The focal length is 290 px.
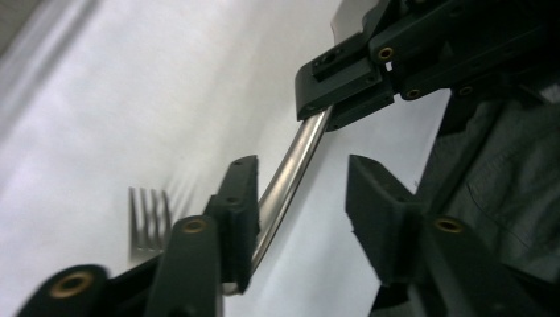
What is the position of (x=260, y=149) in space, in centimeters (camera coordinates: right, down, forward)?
(-1.2, -0.6, 17.7)

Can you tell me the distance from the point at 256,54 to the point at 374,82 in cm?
9.2

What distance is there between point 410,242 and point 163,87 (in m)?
0.158

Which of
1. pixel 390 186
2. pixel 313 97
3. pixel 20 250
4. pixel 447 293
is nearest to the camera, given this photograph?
pixel 447 293

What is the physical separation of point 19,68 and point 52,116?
3.4 centimetres

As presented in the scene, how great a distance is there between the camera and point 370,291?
0.176 meters

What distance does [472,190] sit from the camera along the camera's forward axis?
25.7cm

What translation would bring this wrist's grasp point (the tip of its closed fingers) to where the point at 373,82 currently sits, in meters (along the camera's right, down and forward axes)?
(0.029, -0.039, 0.004)

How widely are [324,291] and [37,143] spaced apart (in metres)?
0.186

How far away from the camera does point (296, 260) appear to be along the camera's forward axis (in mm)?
172

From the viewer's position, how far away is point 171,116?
17.2 centimetres

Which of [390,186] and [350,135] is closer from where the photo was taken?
[390,186]

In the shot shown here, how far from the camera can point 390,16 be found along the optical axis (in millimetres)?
107

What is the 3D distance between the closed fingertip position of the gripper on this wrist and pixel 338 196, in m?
0.074

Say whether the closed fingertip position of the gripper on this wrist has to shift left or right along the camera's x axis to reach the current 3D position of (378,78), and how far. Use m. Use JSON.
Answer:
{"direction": "right", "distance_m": 0.030}

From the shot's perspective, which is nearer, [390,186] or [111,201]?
[390,186]

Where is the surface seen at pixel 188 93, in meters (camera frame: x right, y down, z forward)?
(-0.056, -0.040, 0.175)

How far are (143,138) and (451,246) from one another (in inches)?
6.35

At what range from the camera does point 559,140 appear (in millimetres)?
238

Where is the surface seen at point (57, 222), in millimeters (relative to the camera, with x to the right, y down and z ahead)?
(-122, 35, 156)

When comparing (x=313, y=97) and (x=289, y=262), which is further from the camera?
(x=289, y=262)

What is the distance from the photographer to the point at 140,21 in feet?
0.576

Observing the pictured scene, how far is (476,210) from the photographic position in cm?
25.1

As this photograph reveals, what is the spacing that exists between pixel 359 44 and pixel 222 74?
9.3 cm

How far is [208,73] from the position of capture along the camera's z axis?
178 mm

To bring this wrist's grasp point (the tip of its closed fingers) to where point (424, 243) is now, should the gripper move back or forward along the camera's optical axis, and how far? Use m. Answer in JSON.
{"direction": "back", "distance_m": 0.046}

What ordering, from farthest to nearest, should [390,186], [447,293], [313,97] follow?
[313,97] > [390,186] > [447,293]
